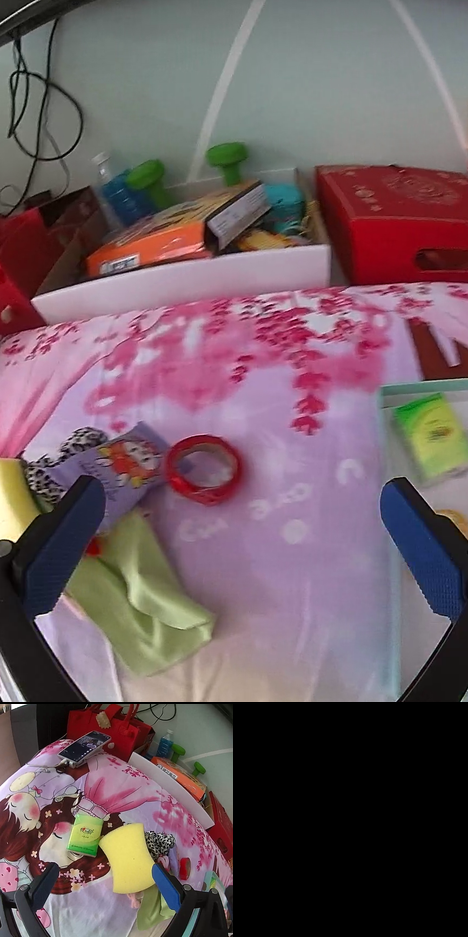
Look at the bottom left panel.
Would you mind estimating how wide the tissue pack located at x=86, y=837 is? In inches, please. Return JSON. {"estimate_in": 1.9}
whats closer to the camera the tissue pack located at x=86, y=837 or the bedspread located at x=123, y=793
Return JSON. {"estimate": "tissue pack"}
